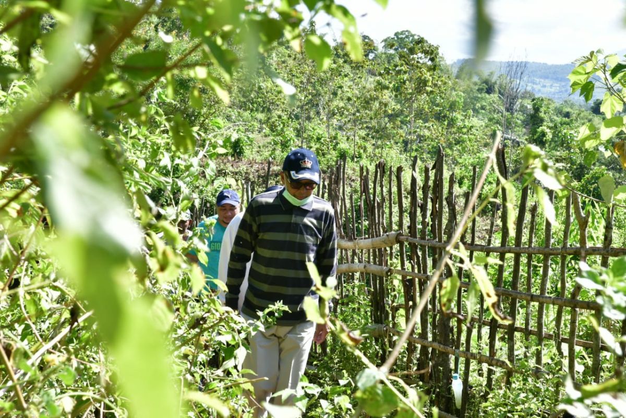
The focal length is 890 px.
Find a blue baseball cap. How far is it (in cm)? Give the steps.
Pixel: (301, 165)
Opposite edges: (285, 157), (318, 175)
Apparent span = sqrt((318 - 285)^2 + (175 - 157)^2) = 38 px
Actual span ≈ 19.3 cm
Distance = focal length * actual span / apparent span = 890 * 19.3 / 38 = 452.0 cm
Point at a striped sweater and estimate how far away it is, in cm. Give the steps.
Pixel: (281, 254)
Opposite edges: (251, 316), (313, 196)
Apparent span = sqrt((313 - 251)^2 + (316 - 196)^2) = 135 px
Actual span ≈ 69.4 cm
Distance = focal length * actual span / apparent span = 890 * 69.4 / 135 = 457.5 cm
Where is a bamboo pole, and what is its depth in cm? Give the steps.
Pixel: (466, 283)
Opposite edges: (338, 265), (600, 306)
Apparent span = sqrt((600 - 338)^2 + (306 - 265)^2) = 265 px
Actual span ≈ 138.2 cm
Distance = focal length * actual span / apparent span = 890 * 138.2 / 265 = 464.1 cm
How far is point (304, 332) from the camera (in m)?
4.610
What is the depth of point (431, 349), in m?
5.403
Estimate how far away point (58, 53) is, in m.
1.841
